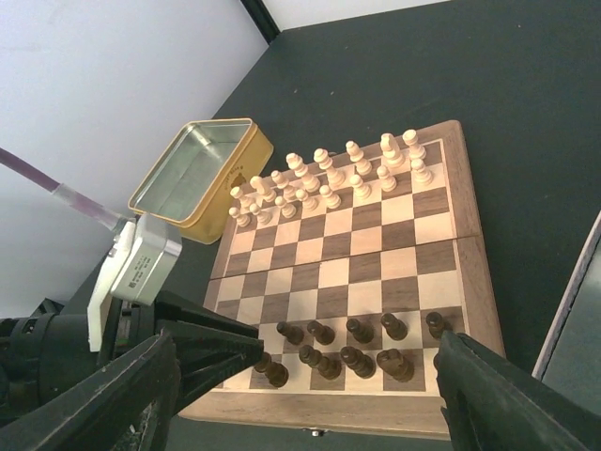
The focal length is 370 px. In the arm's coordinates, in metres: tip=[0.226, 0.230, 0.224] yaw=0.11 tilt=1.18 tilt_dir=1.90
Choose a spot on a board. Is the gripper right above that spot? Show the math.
Board: at (399, 253)
Spot straight below the gripper: below the picture
Offset right in the picture ~ -0.007 m
Offset up in the picture ~ 0.151 m
Picture right, in the arm's axes = (cos(yaw), sin(yaw)) = (cos(0.11), sin(0.11)) = (0.994, 0.110)
Picture up, in the arm's axes = (-sin(yaw), cos(yaw)) = (-0.110, 0.994)
Move = offset right * picture right + offset up * picture up = -0.007 * (0.994, 0.110) + 0.151 * (-0.110, 0.994) = (-0.024, 0.149) m
Target = tip + move = (0.226, 0.230) + (-0.024, 0.149) = (0.202, 0.379) m
Distance to move = sqrt((-0.024)**2 + 0.149**2) = 0.151 m
Lined up (within 0.02 m)? 0.151 >= 0.02, so no
